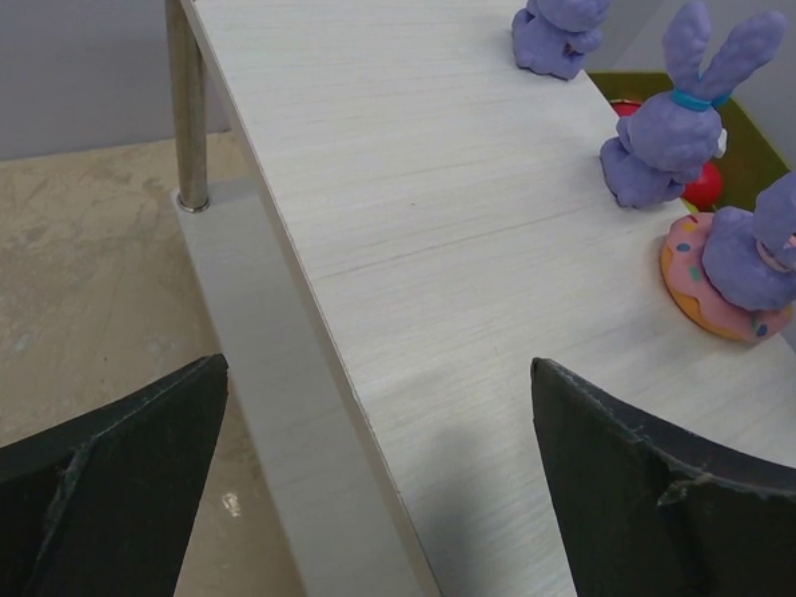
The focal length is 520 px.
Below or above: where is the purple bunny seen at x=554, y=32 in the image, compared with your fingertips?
above

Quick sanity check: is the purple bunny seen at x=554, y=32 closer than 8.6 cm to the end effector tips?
no

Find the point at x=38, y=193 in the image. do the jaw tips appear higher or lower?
lower

